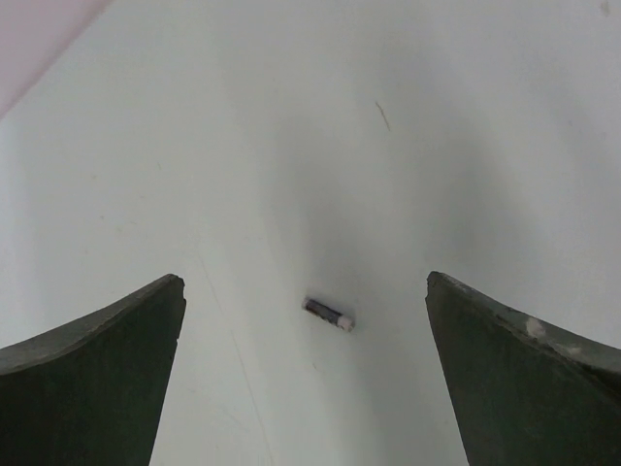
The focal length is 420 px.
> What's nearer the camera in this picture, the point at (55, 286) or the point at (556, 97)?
The point at (556, 97)
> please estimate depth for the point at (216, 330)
36.6 centimetres
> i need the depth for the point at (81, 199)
49.1 centimetres
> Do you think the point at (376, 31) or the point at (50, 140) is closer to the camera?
The point at (376, 31)
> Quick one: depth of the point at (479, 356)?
10.5 centimetres
